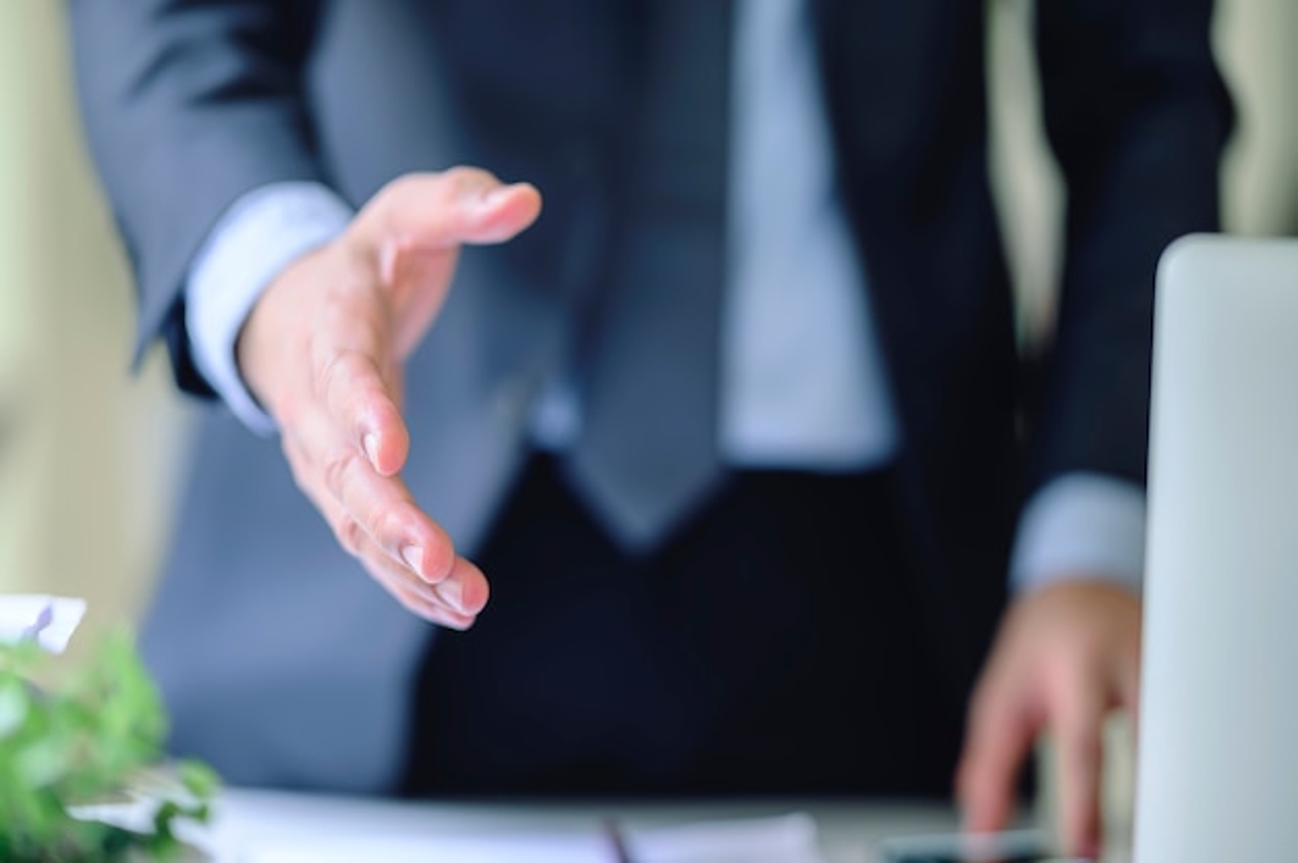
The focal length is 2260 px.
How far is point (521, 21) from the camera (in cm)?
128.1
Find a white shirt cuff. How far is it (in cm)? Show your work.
Pixel: (249, 274)
Edges: (208, 382), (293, 183)
Span in the image = sqrt((293 - 208)**2 + (382 - 183)**2) = 216 px
Physical span ~ 10.0 cm
Distance from the camera = focal length * physical span / span in the image = 2260 * 10.0 / 216 = 104.6 cm
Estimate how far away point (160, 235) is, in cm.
109.7
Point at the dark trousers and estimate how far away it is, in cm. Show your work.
Pixel: (693, 656)
Edges: (419, 677), (921, 635)
Span in the image = sqrt((921 - 419)**2 + (677 - 635)**2) = 504 px
Physical span ~ 30.7 cm
Distance from the camera = focal length * physical span / span in the image = 2260 * 30.7 / 504 = 137.7 cm
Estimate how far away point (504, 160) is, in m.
1.281
